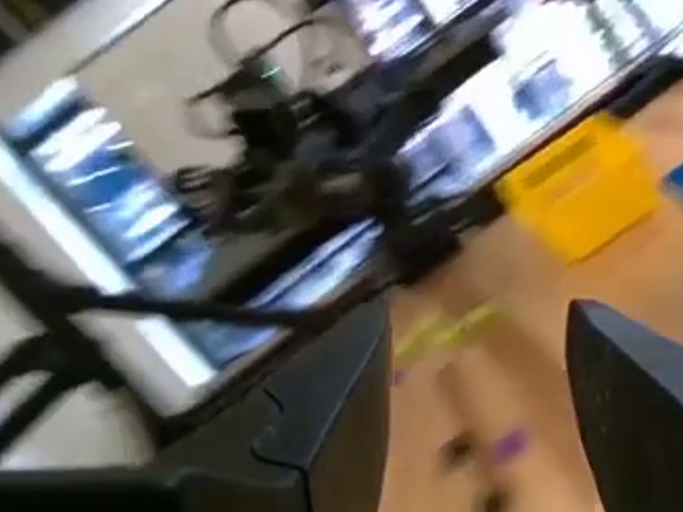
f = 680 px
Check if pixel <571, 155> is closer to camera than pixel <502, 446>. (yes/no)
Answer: No
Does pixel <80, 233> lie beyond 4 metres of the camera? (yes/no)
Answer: No
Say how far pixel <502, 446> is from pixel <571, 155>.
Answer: 0.33 metres
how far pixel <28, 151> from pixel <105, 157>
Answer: 0.33 metres
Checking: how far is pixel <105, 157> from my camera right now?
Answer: 2.95 metres
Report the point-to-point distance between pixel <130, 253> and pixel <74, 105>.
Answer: 0.66 metres
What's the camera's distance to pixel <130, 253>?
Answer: 3.09 metres
